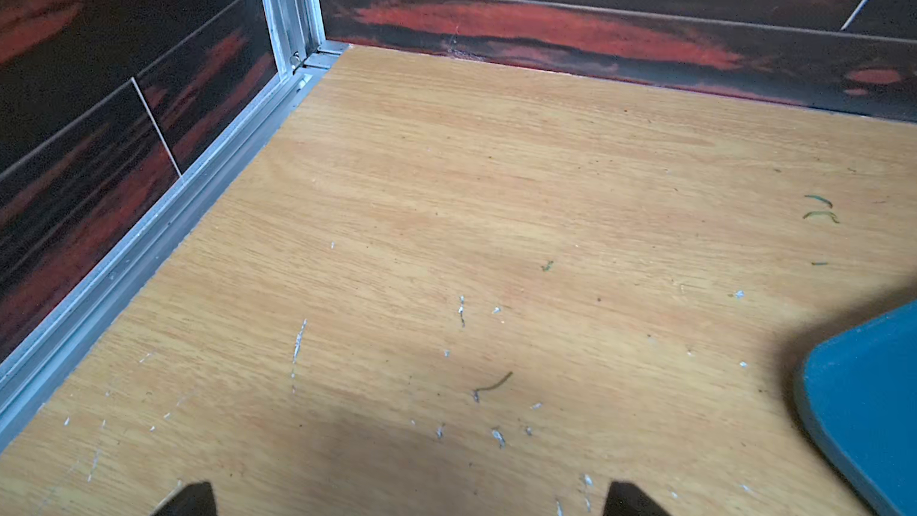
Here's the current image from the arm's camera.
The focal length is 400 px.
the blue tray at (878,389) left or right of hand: Right.
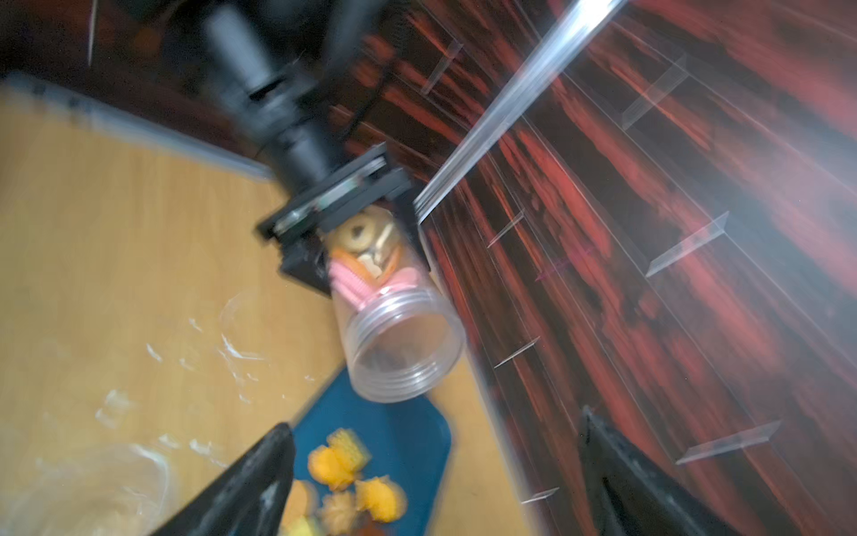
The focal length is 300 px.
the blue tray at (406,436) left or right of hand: Left.
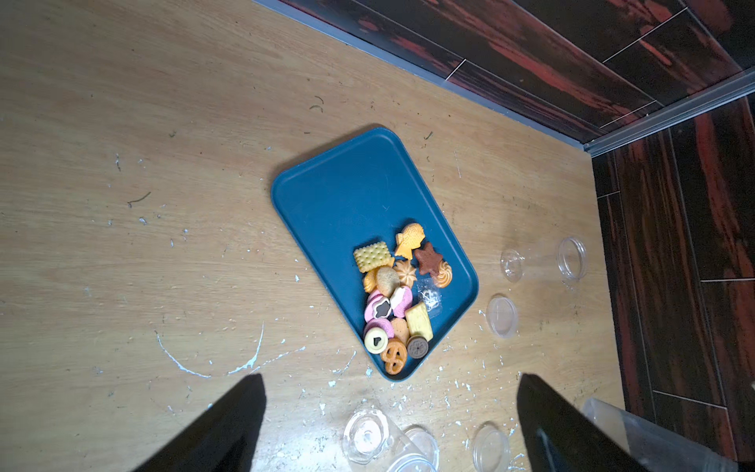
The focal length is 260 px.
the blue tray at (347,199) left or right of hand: Left.
